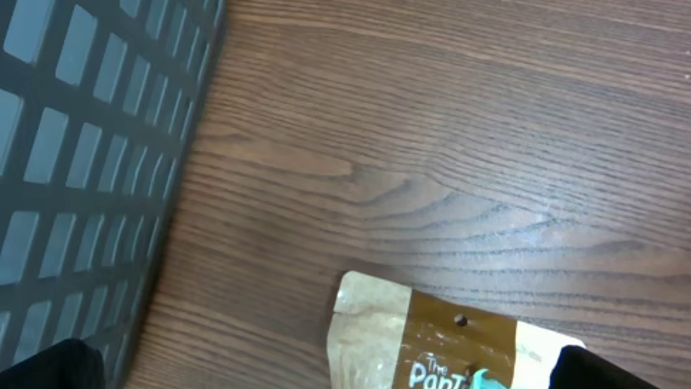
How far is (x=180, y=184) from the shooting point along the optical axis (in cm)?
31.1

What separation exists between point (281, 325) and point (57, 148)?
0.189 m

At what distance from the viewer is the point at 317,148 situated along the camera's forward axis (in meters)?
0.313

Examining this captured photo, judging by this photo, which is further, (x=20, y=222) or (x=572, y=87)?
(x=572, y=87)

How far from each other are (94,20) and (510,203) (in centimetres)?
24.8

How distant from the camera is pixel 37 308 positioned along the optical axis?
170 mm

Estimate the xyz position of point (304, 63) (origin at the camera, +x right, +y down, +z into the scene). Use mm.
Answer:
(-29, -90, 318)

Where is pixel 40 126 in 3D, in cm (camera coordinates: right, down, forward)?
(-10.0, -2.2, 14.6)

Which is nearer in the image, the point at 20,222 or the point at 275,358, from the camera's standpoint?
the point at 20,222

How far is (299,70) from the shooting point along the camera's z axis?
1.044 ft

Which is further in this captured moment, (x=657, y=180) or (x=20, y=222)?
(x=657, y=180)

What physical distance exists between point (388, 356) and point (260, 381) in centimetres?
9.4

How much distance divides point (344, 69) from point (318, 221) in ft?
0.343

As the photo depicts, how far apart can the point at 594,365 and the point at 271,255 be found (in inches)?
9.62

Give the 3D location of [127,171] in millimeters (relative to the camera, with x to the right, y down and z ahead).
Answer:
(-104, -11, 215)

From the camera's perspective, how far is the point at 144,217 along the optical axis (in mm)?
251

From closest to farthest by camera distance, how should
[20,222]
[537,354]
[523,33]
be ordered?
[20,222] → [537,354] → [523,33]

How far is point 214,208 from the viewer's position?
1.032ft

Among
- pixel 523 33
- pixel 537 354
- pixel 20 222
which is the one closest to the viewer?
pixel 20 222

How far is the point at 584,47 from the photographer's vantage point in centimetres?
30.5

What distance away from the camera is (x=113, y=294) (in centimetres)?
23.6

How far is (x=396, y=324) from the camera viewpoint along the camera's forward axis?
0.905 feet

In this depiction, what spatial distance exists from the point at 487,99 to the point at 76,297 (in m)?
0.261
